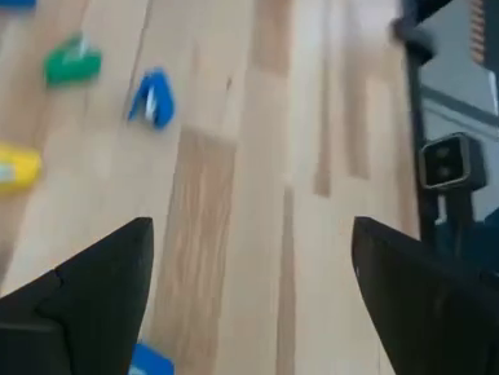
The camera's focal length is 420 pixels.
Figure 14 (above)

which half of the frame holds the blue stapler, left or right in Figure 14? Left
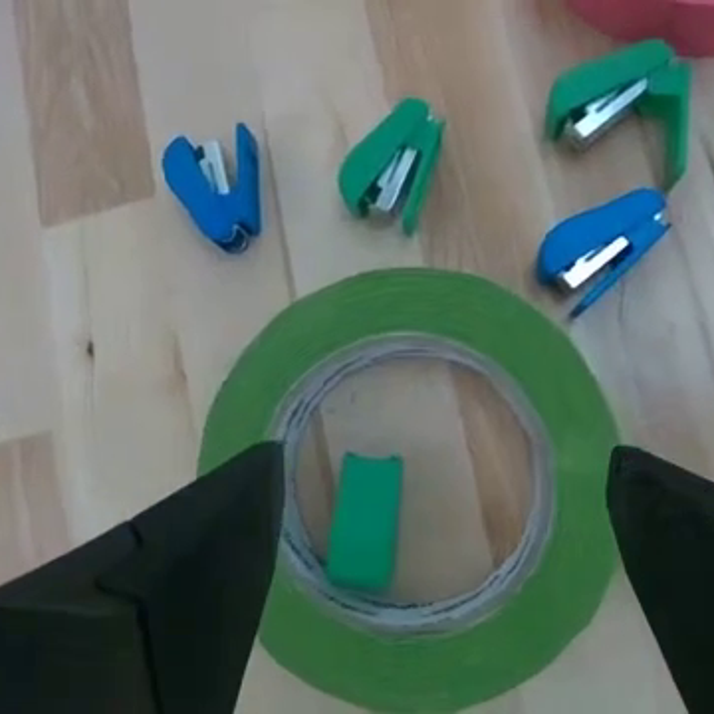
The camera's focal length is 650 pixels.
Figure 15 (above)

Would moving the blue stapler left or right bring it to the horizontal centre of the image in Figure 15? Right
